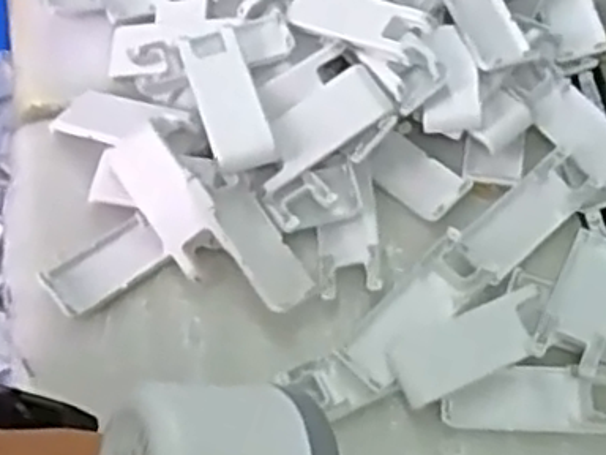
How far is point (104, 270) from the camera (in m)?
0.582
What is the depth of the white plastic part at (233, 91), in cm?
60.5
